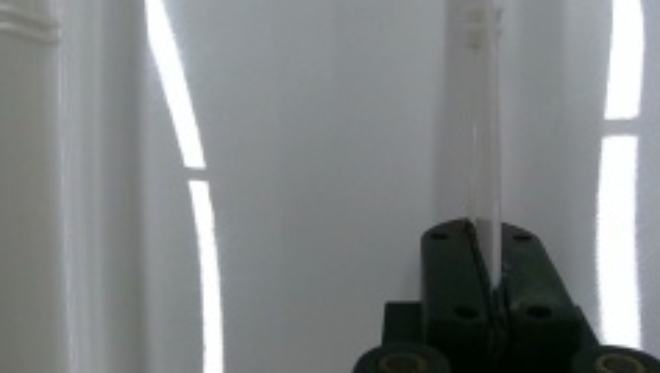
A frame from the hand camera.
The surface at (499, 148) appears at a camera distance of 16 centimetres.
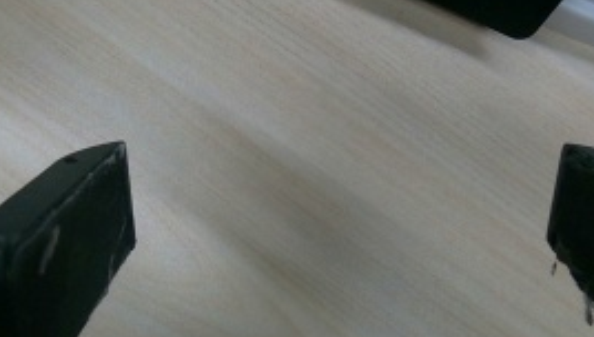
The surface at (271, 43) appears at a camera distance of 16 centimetres.
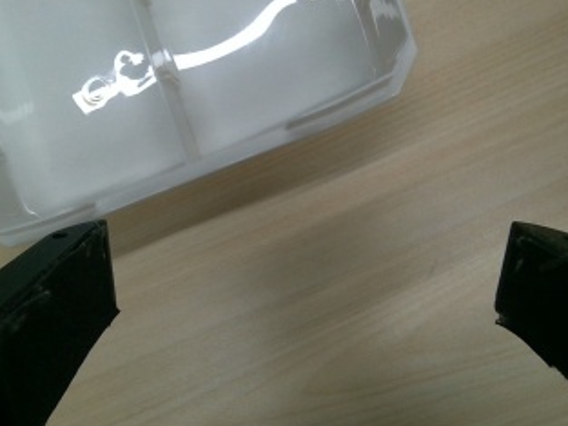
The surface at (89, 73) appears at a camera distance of 16 centimetres.
